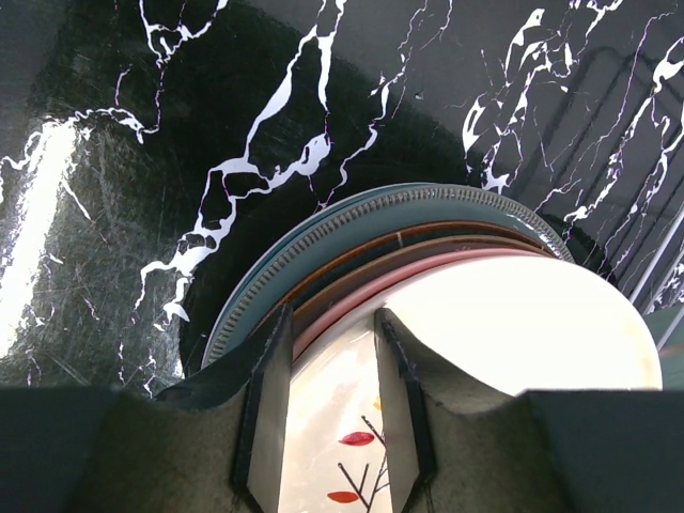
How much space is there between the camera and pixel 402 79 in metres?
0.193

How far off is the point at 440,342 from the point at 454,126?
0.378 ft

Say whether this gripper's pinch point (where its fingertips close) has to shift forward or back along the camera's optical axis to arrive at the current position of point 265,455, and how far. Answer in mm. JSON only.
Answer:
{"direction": "back", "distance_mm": 73}

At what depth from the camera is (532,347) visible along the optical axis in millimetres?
178

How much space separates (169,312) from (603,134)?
27.3cm

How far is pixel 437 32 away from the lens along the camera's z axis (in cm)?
19.1

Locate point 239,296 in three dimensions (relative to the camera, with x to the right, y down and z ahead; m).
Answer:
(-0.042, 0.015, 0.170)

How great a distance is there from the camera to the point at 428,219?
0.587 feet

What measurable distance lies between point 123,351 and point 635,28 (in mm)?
324

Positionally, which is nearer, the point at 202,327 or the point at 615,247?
the point at 202,327

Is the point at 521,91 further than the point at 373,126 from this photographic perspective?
Yes

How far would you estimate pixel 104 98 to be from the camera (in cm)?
15.0

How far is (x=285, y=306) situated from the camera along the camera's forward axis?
142 mm

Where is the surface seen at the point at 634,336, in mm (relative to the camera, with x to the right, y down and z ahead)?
(130, 34, 184)

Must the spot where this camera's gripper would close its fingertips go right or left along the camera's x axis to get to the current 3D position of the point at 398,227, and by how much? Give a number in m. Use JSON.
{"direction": "right", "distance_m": 0.025}

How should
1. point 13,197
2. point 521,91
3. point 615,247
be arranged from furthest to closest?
point 615,247 → point 521,91 → point 13,197

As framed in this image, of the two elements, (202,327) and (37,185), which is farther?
(202,327)

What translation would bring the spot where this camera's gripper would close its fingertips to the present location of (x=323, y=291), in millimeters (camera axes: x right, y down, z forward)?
(-6, -8, 4)

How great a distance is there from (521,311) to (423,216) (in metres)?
0.055

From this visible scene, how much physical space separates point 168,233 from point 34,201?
48 millimetres

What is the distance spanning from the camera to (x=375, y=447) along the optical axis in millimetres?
164

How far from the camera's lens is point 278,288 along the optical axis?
166 mm

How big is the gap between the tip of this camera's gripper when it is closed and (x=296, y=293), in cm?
2.1

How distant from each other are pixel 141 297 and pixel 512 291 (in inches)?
6.14

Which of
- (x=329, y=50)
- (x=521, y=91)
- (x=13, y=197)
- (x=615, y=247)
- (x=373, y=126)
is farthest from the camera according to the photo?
(x=615, y=247)

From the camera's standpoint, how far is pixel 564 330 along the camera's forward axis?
178mm

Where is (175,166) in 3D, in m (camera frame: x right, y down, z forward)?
(-0.068, -0.038, 0.168)
